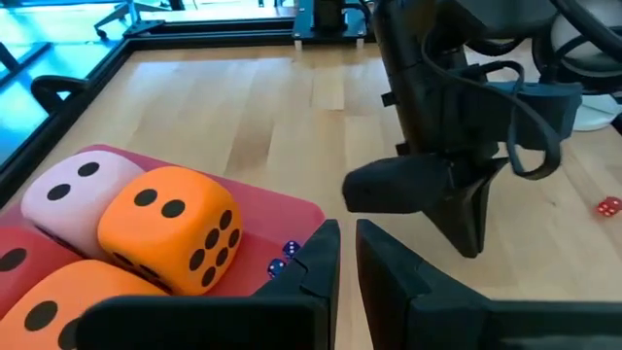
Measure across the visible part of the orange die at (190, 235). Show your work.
Real size ≈ 9.9 cm
Opposite edges: (118, 195), (232, 258)
Apparent size = √((232 - 118)² + (258 - 195)²) = 130 px
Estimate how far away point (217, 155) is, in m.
0.38
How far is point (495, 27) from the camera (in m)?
0.17
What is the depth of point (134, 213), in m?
0.22
